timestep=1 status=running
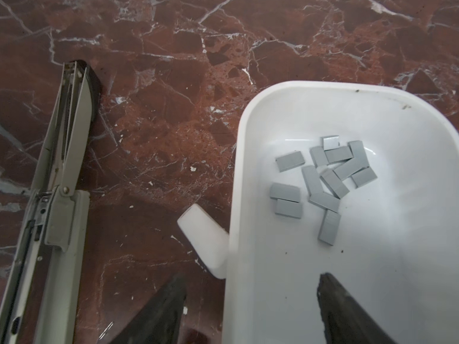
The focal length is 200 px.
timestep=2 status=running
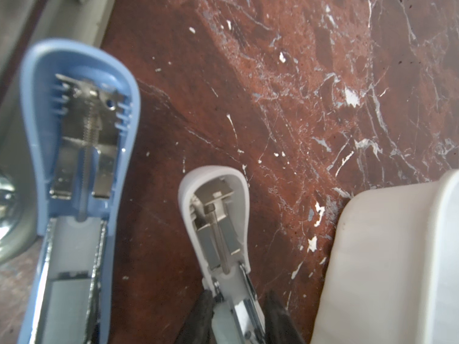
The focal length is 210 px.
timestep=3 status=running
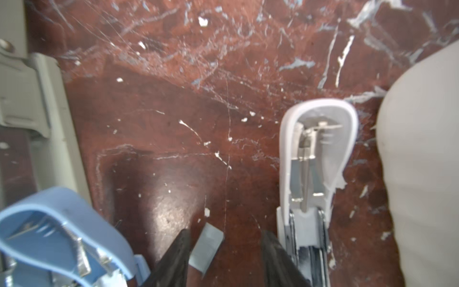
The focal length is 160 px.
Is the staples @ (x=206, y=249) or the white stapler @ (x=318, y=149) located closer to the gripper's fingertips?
staples
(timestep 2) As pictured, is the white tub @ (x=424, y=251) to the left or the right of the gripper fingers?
right
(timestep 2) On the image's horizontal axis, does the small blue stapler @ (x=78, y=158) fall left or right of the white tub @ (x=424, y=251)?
left
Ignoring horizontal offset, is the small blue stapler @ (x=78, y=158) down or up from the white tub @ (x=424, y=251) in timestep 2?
up
